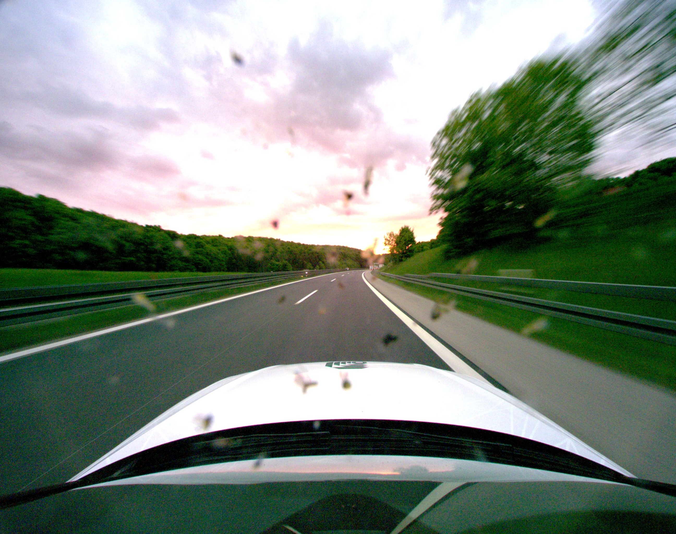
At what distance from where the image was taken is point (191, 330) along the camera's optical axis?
6290mm

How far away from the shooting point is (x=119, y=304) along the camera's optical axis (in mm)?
7645

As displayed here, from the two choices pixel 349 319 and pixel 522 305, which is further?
pixel 349 319

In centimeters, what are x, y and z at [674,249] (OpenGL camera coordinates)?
(972, 45, -741)

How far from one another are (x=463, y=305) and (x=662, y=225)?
7731mm

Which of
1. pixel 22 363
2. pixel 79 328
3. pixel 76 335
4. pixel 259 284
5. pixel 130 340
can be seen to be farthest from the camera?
pixel 259 284

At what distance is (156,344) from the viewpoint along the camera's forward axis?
5093mm

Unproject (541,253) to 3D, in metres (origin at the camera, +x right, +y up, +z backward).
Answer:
(9.70, 0.56, -12.34)

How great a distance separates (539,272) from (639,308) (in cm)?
566

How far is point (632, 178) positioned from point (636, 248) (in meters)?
6.95

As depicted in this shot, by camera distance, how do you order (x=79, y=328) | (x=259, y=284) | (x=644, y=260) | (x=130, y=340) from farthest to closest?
1. (x=259, y=284)
2. (x=644, y=260)
3. (x=79, y=328)
4. (x=130, y=340)

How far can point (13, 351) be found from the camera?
4.77 meters

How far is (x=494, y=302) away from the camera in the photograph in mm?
7175

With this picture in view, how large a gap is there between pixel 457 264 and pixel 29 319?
74.7 ft

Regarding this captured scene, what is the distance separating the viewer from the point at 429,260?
33.3m

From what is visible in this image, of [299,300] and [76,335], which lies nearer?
[76,335]

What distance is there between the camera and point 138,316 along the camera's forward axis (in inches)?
325

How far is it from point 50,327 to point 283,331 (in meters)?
5.99

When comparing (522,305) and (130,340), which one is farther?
(522,305)

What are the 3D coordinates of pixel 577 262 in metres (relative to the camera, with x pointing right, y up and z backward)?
(9.30, 0.12, -10.03)

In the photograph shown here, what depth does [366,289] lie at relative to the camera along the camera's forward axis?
58.8ft

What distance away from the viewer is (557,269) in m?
10.7

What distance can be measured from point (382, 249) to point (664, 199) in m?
46.0
